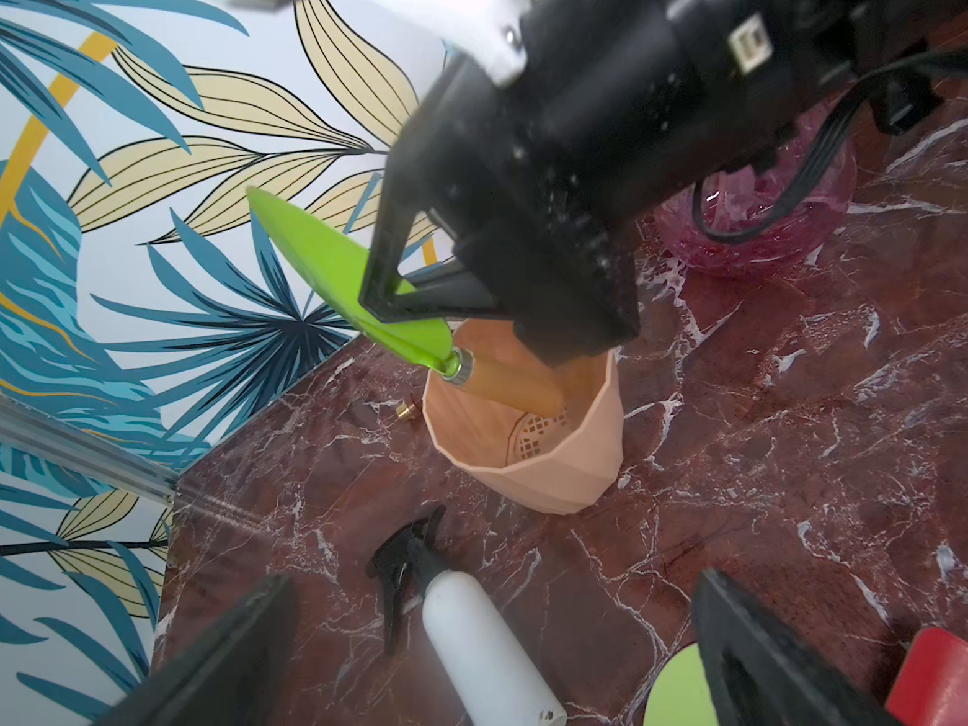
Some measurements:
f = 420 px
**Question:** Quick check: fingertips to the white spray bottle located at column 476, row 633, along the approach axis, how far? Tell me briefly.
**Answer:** Roughly 10.5 cm.

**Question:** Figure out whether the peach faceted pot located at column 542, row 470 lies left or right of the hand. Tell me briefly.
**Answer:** Hmm, right.

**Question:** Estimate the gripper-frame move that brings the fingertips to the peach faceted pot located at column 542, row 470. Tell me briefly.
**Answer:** It's 2.9 cm right, 7.9 cm down and 12.5 cm forward.

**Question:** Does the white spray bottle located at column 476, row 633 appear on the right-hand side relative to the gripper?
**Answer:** No.

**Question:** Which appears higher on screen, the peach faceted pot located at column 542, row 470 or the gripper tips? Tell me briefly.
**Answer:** The peach faceted pot located at column 542, row 470 is higher in the shot.

